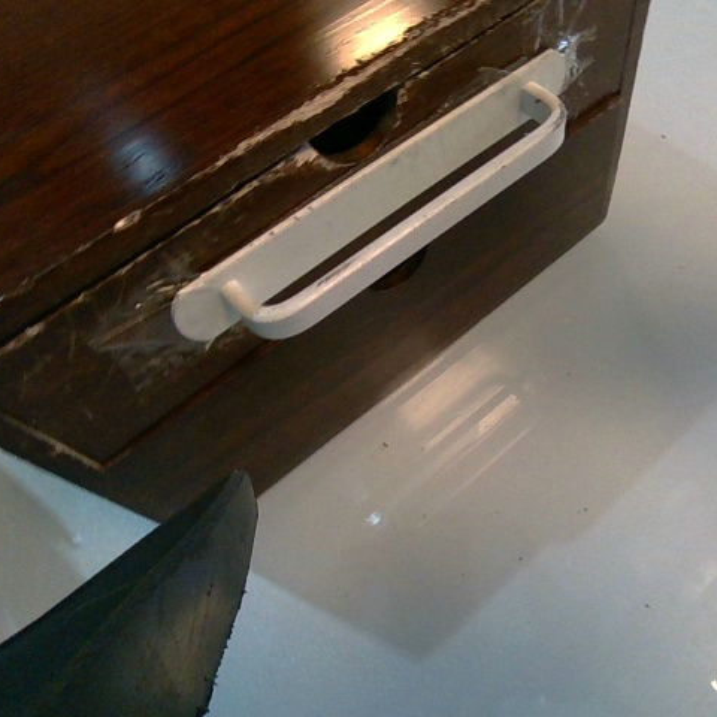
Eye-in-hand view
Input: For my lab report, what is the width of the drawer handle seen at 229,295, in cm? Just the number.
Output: 3.9
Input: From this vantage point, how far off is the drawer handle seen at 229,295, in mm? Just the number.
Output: 214
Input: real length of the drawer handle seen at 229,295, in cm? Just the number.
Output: 18.1
